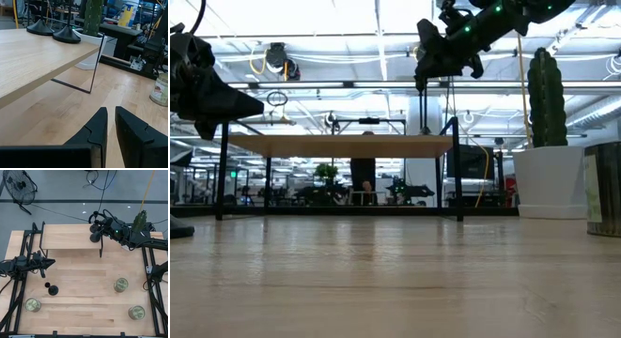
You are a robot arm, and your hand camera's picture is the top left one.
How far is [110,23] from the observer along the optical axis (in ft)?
4.251

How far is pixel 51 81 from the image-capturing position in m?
0.487

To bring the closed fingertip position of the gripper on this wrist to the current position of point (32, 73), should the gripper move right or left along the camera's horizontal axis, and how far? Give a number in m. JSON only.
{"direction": "left", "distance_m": 0.080}

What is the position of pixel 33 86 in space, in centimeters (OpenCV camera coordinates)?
(-5.6, 0.3, 17.4)

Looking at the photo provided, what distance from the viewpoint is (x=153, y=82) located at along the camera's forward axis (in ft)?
2.129

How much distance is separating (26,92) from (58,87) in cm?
29.7

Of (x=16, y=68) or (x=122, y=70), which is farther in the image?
(x=122, y=70)

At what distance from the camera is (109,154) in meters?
0.274

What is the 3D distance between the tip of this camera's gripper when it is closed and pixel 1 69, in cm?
13.9

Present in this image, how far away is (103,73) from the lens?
0.631 metres

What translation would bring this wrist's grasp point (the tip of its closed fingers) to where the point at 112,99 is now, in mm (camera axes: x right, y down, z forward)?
(68, 26, 348)

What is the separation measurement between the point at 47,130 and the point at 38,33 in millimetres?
222

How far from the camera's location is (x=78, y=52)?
0.305 meters

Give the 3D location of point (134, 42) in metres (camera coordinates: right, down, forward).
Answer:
(0.359, -0.298, 1.053)

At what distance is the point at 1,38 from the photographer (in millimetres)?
284

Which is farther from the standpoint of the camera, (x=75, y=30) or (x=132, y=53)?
(x=132, y=53)

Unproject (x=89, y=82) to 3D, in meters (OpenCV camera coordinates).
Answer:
(0.020, -0.004, 0.528)

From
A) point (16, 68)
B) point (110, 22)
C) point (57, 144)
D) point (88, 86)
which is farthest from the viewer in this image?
point (110, 22)

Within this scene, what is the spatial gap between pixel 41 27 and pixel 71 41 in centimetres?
8.8

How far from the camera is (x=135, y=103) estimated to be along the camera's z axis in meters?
0.454

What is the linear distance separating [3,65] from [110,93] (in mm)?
350

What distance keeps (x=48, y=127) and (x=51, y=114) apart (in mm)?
42

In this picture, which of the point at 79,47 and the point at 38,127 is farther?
the point at 79,47

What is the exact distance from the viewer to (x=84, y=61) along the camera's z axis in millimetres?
615

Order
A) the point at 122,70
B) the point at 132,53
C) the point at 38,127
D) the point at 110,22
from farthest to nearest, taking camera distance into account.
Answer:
the point at 110,22 > the point at 132,53 > the point at 122,70 > the point at 38,127

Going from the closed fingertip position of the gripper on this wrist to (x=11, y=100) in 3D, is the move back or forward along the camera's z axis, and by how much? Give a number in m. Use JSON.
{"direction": "forward", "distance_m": 0.039}

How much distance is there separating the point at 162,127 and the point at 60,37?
1.093ft
